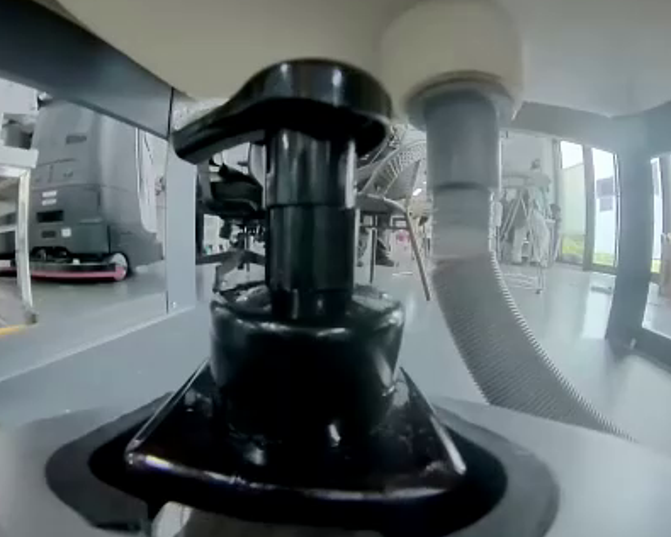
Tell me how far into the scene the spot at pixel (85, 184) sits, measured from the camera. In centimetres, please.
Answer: 79.3 cm
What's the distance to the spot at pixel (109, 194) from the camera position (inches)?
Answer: 35.5 in
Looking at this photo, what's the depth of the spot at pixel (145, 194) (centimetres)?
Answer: 120.2 cm
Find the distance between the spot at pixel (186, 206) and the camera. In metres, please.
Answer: 0.325 m
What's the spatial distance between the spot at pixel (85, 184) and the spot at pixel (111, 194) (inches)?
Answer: 5.3 in
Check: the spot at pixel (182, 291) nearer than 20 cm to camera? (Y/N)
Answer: N
